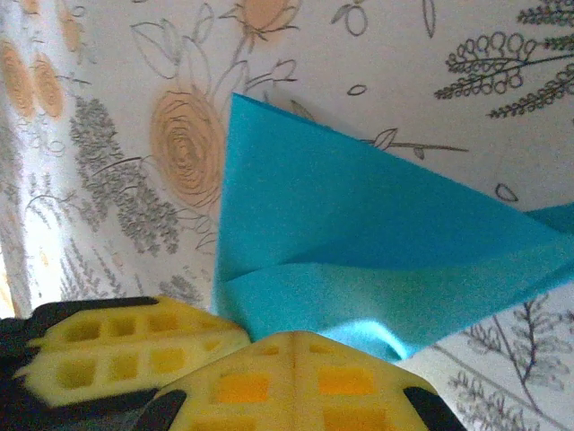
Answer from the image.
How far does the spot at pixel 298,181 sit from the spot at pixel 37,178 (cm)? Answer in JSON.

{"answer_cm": 20.8}

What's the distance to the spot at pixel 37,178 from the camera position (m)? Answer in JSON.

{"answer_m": 0.218}

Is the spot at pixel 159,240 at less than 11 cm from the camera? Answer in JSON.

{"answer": false}

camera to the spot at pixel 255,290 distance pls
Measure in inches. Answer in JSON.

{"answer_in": 4.4}

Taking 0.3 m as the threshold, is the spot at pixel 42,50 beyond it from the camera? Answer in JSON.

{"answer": false}

